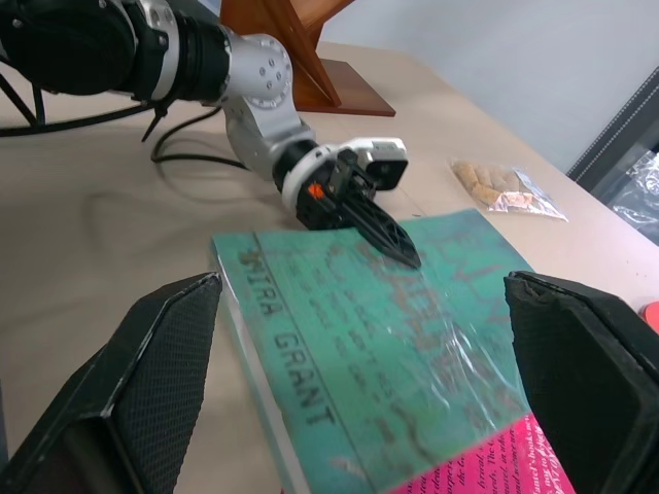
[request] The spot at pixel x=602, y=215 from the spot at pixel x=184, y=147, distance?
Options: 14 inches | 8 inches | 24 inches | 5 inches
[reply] 24 inches
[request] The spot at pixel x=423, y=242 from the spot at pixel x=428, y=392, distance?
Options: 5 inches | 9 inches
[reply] 5 inches
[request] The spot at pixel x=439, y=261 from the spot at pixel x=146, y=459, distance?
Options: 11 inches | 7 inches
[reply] 11 inches
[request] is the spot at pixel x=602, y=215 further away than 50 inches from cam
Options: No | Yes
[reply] No
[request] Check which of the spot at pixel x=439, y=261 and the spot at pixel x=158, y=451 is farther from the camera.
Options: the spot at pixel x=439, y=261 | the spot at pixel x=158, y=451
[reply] the spot at pixel x=439, y=261
